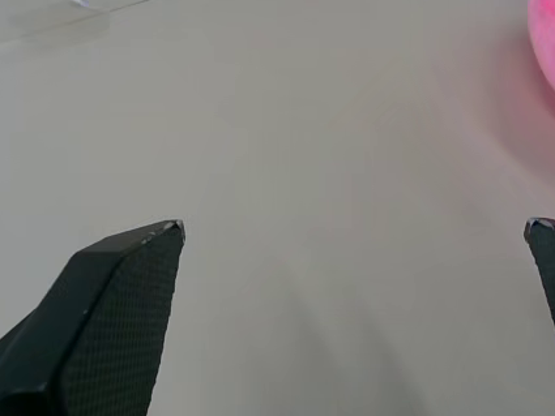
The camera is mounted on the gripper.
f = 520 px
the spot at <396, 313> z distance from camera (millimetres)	157
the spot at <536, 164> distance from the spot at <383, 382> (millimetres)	102
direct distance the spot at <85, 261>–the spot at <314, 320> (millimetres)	97
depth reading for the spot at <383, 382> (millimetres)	145
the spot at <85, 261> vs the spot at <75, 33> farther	spot at <75, 33>
